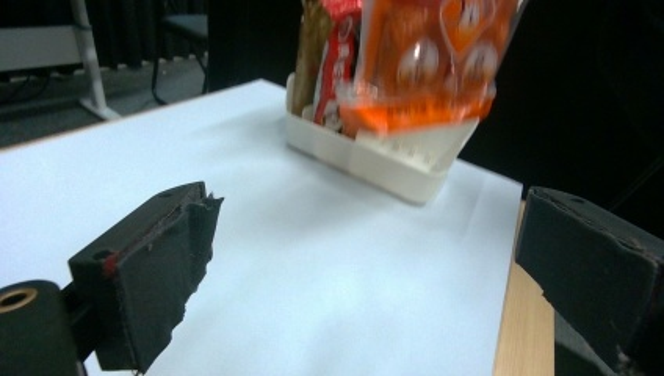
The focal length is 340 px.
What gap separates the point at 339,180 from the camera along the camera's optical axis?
0.429m

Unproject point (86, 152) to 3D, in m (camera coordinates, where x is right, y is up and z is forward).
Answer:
(-0.274, 0.040, 0.376)

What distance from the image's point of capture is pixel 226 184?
14.93 inches

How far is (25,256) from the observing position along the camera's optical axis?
0.258 m

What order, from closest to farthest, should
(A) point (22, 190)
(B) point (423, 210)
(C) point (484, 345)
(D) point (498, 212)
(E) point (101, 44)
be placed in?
(C) point (484, 345) < (A) point (22, 190) < (B) point (423, 210) < (D) point (498, 212) < (E) point (101, 44)

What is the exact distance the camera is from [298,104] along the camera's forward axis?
0.447m

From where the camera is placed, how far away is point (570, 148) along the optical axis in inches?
23.06

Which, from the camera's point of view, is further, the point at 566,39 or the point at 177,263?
the point at 566,39

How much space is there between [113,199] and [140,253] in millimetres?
317

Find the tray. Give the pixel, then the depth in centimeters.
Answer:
(375,157), 40.2 centimeters

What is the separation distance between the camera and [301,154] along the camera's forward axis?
46.4 centimetres

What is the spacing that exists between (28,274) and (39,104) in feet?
6.209

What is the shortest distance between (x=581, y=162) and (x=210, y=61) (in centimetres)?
141.8

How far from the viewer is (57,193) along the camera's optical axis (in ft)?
1.041

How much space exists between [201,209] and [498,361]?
0.926ft

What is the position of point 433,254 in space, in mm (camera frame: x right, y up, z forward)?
(104, -68, 351)

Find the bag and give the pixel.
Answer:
(426, 58)

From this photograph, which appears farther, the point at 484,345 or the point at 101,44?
the point at 101,44

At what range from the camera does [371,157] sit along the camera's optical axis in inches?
15.90
